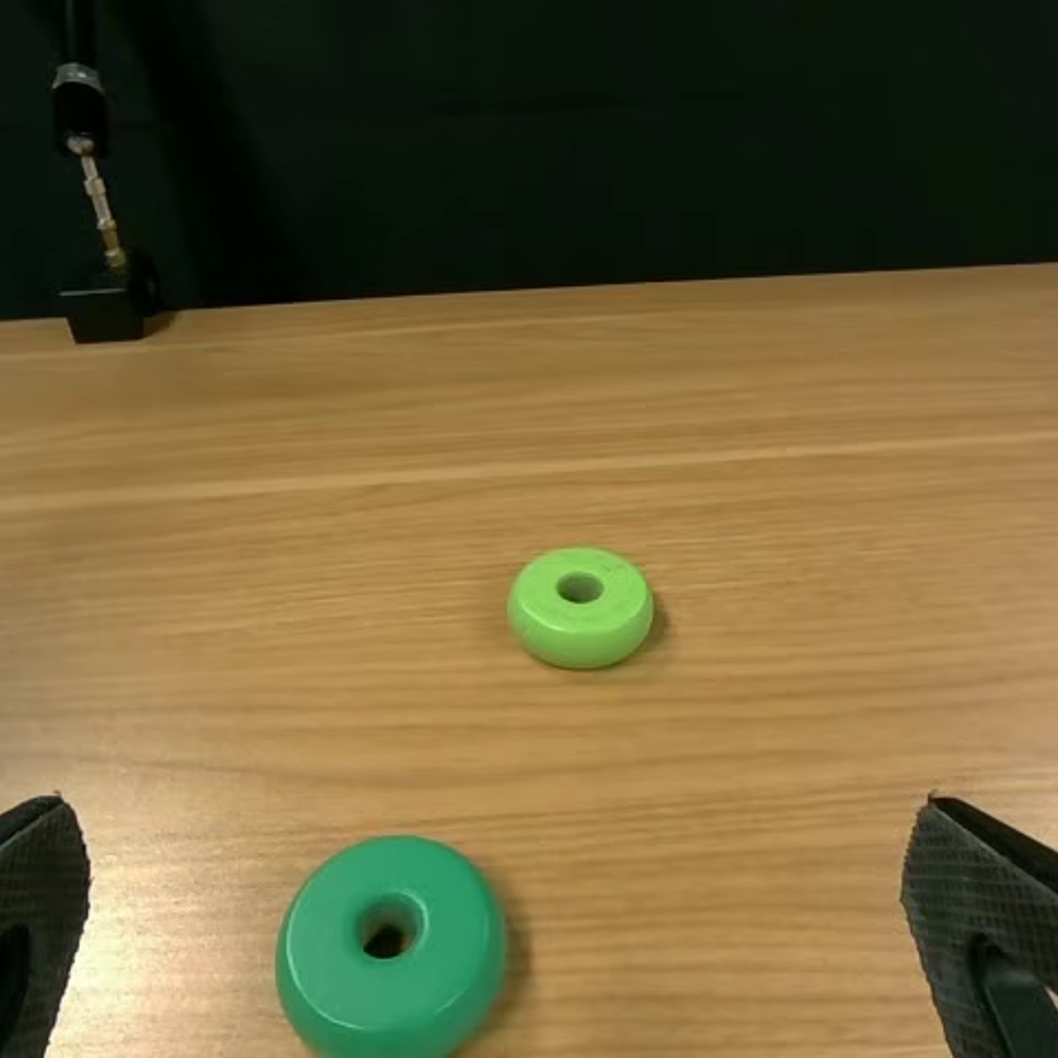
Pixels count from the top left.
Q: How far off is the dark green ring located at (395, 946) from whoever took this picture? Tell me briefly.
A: 22.3 cm, roughly.
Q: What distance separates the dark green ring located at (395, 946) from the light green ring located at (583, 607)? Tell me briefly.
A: About 13.0 cm.
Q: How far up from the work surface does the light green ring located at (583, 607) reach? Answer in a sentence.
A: It's 2.1 cm tall.
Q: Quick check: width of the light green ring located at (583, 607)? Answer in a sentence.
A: It's about 5.2 cm across.
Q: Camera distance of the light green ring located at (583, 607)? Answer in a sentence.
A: I'd say 30.6 cm.
